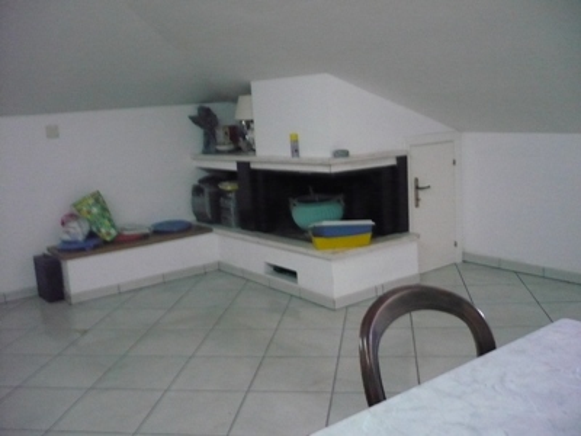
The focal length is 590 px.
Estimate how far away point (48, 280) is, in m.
4.721
